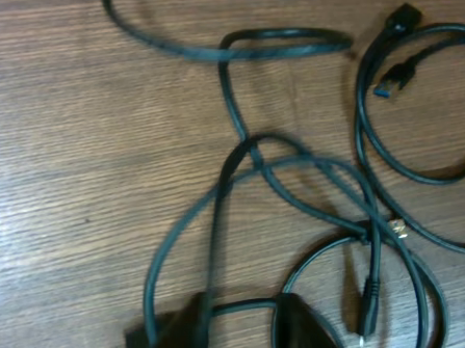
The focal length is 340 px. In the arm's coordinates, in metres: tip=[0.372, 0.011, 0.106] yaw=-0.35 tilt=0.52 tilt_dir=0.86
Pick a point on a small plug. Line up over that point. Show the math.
Small plug: at (394, 80)
Where the gripper would land: (209, 249)
Error right in the picture ≈ 0.121 m
Error up in the picture ≈ 0.114 m
Picture right, in the arm's axes = (cos(yaw), sin(yaw)) = (cos(-0.35), sin(-0.35)) = (0.939, -0.343)
Picture up, in the arm's axes = (-sin(yaw), cos(yaw)) = (0.343, 0.939)
Move = error right · picture right + error up · picture up = 0.121 · (0.939, -0.343) + 0.114 · (0.343, 0.939) = (0.153, 0.066) m
New position = tip + move = (0.372, 0.011) + (0.153, 0.066) = (0.525, 0.077) m
Length of the move = √(0.153² + 0.066²) = 0.167 m
Lined up before moving (within 0.02 m)? 0.167 ≥ 0.02, so no
